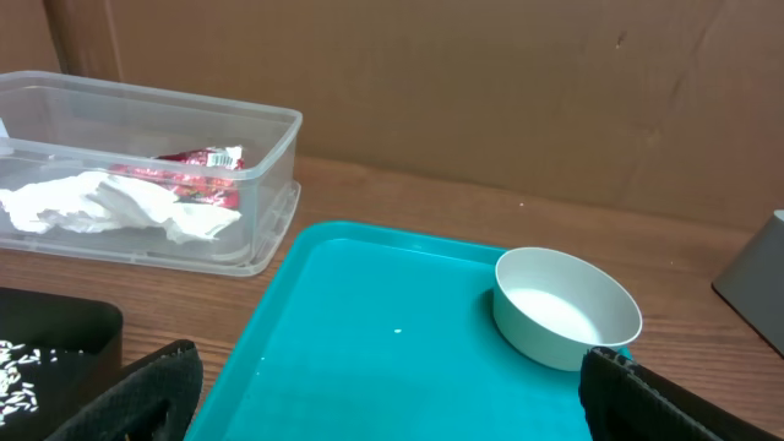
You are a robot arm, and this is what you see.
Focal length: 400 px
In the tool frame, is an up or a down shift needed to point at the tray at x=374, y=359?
down

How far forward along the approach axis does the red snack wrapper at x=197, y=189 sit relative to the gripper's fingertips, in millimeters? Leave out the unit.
228

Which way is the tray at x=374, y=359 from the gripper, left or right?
left

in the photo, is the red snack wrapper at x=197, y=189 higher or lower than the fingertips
higher

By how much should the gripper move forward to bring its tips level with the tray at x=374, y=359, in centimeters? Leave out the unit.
15.2

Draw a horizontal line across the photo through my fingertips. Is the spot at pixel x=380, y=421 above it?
no

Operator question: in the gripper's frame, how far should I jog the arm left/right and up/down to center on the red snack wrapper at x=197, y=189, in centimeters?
left 15.8; down 4.5

